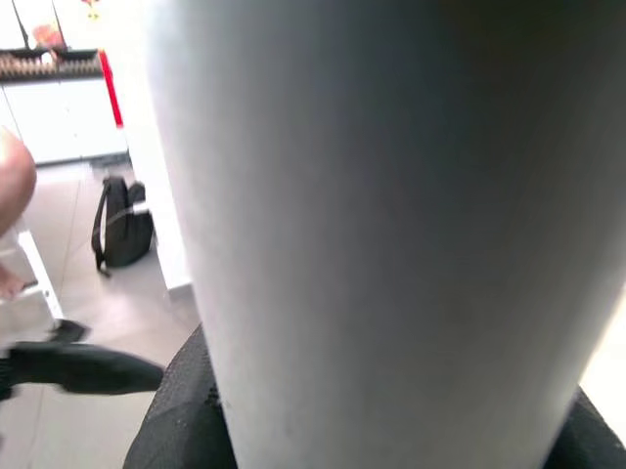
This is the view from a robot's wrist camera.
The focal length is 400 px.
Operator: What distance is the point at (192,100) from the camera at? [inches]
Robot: Approx. 1.9 in.
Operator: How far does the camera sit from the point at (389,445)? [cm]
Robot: Approx. 6.1 cm.
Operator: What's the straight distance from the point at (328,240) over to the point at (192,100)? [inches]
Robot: Approx. 0.9 in.
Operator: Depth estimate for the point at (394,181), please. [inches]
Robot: Approx. 1.8 in.
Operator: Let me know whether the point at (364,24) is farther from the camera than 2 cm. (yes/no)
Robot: Yes.
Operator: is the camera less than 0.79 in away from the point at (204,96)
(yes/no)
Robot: No.
